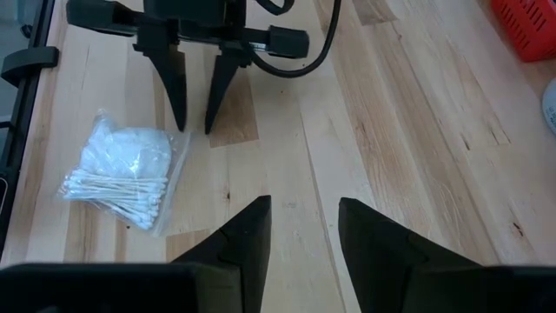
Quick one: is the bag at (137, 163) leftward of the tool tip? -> yes
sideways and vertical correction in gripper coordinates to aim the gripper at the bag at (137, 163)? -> Move 13.1 cm to the left and 3.2 cm down.
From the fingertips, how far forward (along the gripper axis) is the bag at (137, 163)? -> It's 12.7 cm.
